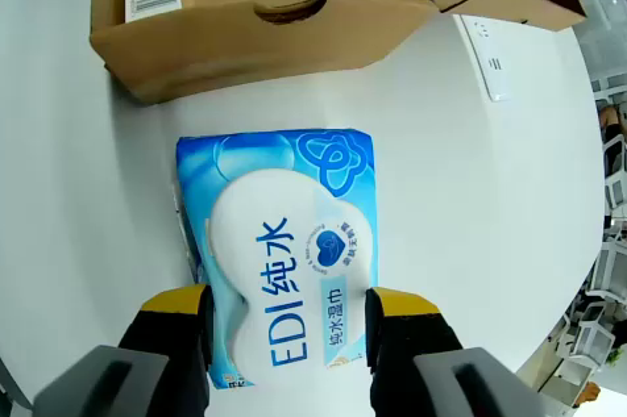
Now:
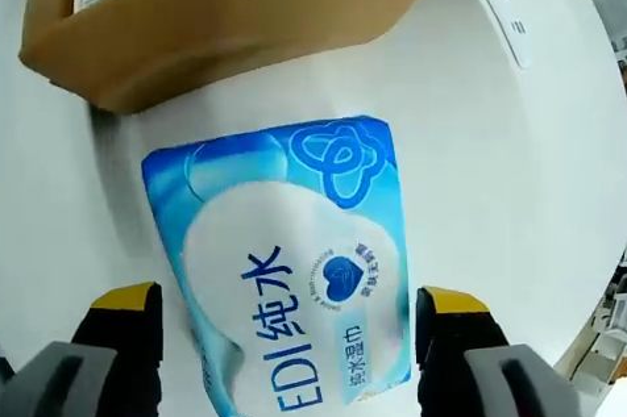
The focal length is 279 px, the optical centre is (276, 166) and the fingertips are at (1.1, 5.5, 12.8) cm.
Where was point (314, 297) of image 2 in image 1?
[308, 261]
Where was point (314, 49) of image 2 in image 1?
[318, 68]
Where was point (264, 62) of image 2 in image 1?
[278, 74]
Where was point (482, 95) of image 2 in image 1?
[455, 121]
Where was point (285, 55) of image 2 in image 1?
[295, 71]
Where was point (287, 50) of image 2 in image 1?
[298, 67]
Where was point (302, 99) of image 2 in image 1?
[305, 108]
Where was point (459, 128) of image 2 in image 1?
[432, 147]
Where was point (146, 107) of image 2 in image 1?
[171, 99]
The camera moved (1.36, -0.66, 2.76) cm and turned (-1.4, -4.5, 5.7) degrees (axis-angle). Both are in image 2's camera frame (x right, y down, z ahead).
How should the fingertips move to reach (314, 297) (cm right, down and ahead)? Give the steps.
Same point in image 1: (308, 261)
Lens distortion: too large to triangulate
Depth ≈ 8.2 cm
Right of the camera ≈ 1.2 cm
Down from the camera ≈ 4.2 cm
From the fingertips = (right, down, depth) − fingertips = (1.2, 4.2, 8.2) − (1.1, 5.5, 12.8) = (0.1, -1.3, -4.6) cm
Between the fingers? maybe
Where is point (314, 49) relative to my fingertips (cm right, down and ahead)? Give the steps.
Same point in image 1: (318, 68)
Lens distortion: small
Corrected for the turn = (318, 68) rotated by (1.4, 4.5, -5.7) degrees = (331, 54)
Parallax in x = 331 − 314 = 17 px
Pixels from centre = 331 − 276 = 55 px
Depth = (focal length × move right − pixels from centre × move ahead) / parallax = (279 × 1.36 − 55 × 2.76) / 17 = (379.44 − 151.8) / 17 = 227.64 / 17 = 13.4 cm
Right of the camera ≈ 2.0 cm
Down from the camera ≈ -6.0 cm
From the fingertips = (right, down, depth) − fingertips = (2.0, -6.0, 13.4) − (1.1, 5.5, 12.8) = (0.9, -11.5, 0.6) cm
Between the fingers? no
